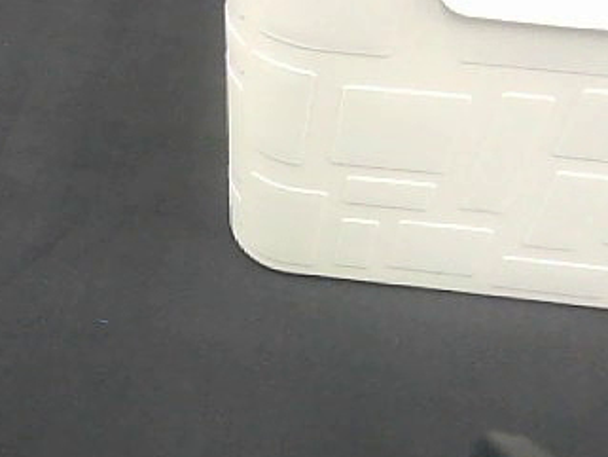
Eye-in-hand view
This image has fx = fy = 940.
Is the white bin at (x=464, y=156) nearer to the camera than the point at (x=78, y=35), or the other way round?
The white bin at (x=464, y=156)
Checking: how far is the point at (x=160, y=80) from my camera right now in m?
Approx. 0.530 m
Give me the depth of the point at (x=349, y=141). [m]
Approx. 0.371 m
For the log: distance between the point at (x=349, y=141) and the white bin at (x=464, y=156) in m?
Approx. 0.045 m
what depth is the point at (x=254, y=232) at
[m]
Approx. 0.427 m
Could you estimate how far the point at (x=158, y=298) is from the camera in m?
Approx. 0.429 m
